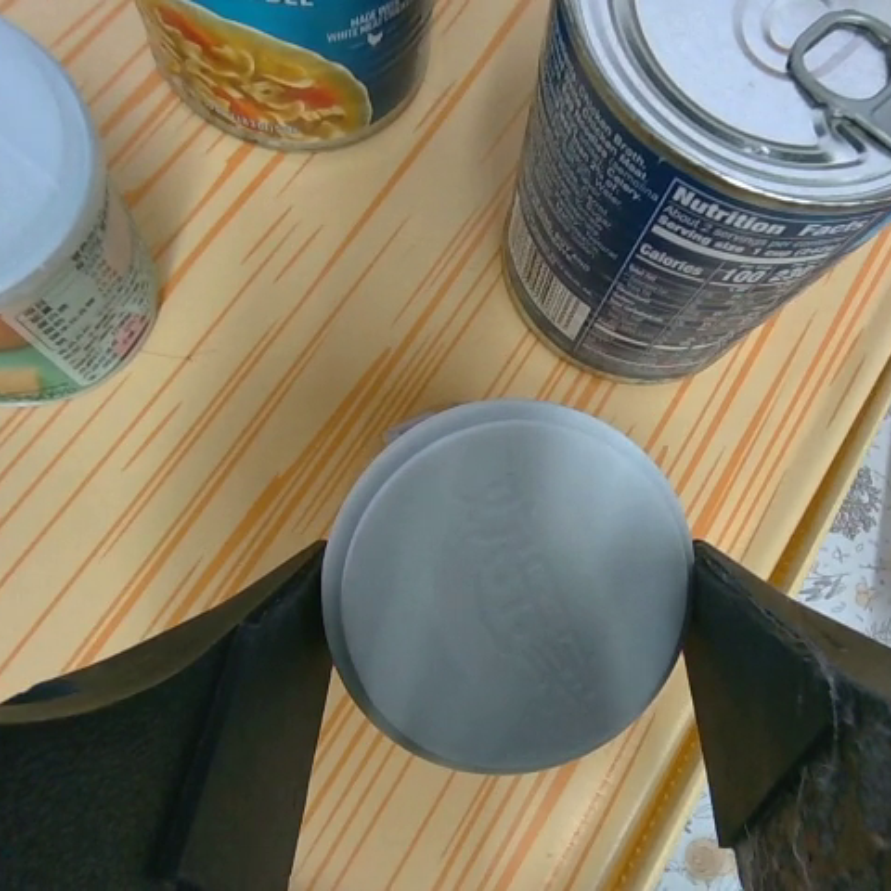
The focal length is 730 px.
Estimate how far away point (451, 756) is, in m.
0.120
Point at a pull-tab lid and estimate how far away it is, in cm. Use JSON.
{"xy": [838, 103], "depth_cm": 12.0}
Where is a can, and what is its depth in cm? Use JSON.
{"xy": [34, 277], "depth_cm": 13.5}
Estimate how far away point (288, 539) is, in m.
0.201
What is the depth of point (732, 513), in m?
0.219
